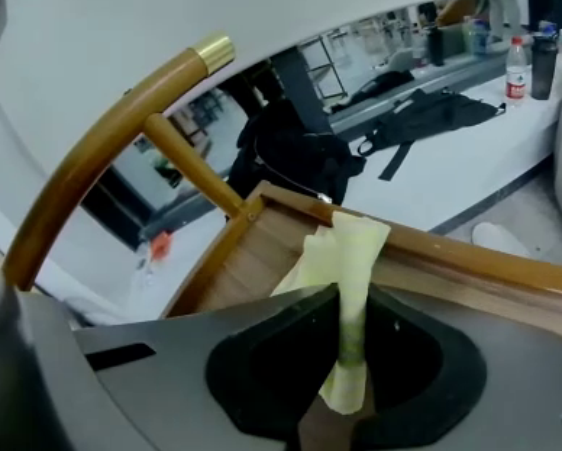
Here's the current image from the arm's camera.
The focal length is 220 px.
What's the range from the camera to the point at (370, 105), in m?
0.674
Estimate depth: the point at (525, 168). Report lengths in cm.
45.6
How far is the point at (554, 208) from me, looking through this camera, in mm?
408
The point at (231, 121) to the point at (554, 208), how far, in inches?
162.4
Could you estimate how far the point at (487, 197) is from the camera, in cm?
55.1
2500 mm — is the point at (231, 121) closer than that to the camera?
No
